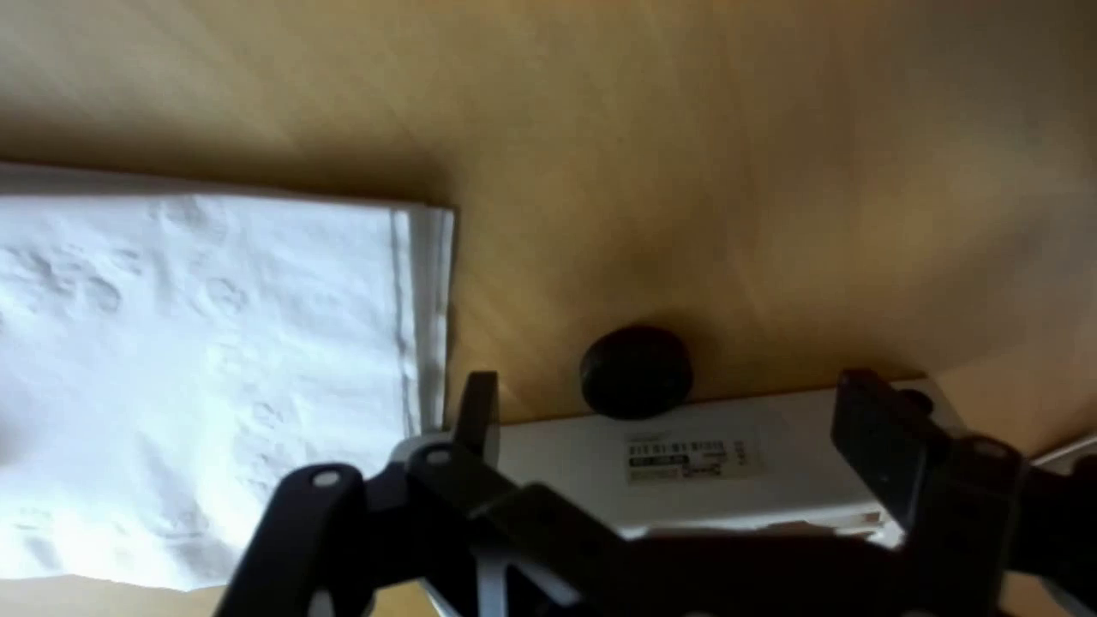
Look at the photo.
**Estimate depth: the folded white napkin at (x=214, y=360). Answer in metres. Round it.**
Approx. 0.16 metres

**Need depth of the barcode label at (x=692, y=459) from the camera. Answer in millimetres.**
Approx. 175 millimetres

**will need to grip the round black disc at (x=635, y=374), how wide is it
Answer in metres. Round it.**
Approx. 0.03 metres

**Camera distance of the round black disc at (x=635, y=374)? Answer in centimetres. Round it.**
Approx. 17 centimetres

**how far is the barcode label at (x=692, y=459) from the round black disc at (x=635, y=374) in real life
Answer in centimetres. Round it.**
Approx. 3 centimetres

